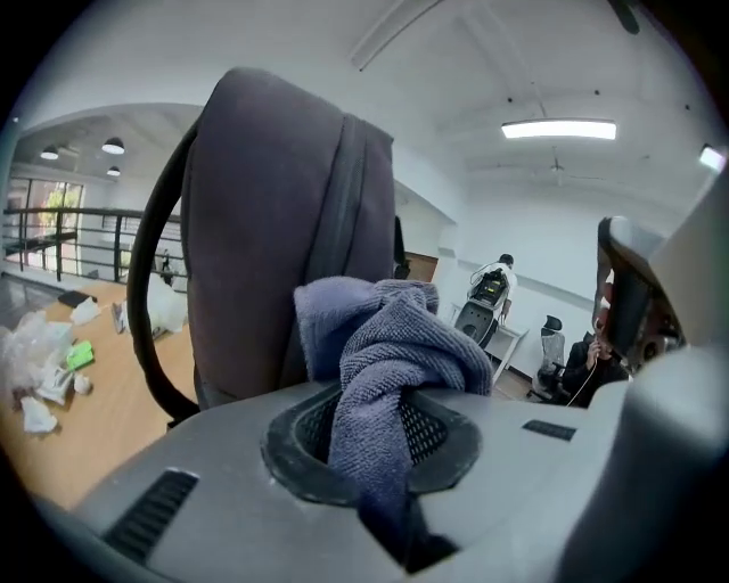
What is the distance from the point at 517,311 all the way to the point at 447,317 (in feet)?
4.29

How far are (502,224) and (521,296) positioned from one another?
1.26 m

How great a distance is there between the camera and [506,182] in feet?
7.43

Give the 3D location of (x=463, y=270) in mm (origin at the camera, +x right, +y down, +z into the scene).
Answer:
(1875, -402, 3061)

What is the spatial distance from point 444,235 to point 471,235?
520 millimetres

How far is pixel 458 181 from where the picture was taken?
2625 mm

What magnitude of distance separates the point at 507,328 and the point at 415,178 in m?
2.37

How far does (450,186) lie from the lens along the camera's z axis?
257.9cm

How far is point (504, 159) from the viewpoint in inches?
76.79

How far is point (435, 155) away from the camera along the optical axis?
87.54 inches

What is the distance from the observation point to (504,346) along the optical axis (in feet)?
7.87

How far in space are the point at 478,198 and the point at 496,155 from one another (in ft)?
2.86

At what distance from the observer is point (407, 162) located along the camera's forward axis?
207.2 centimetres

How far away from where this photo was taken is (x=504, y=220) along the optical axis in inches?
93.67

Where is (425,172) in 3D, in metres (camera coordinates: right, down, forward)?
(0.912, -1.825, 2.260)

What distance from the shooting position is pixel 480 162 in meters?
2.31

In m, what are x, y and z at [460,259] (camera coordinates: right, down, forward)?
(1.829, -0.622, 3.053)

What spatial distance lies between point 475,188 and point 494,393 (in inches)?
137.96
